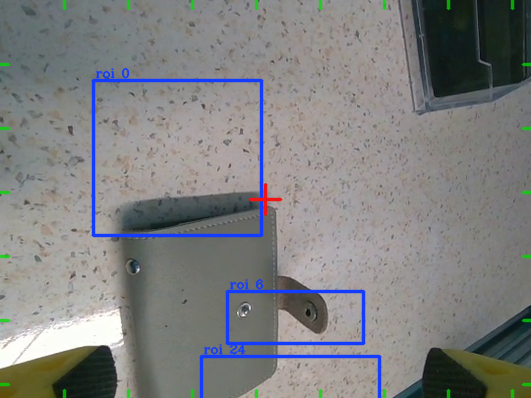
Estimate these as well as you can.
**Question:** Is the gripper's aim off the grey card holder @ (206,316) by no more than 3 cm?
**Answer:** No

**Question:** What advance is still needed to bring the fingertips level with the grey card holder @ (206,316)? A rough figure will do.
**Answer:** Looks like 8 cm.

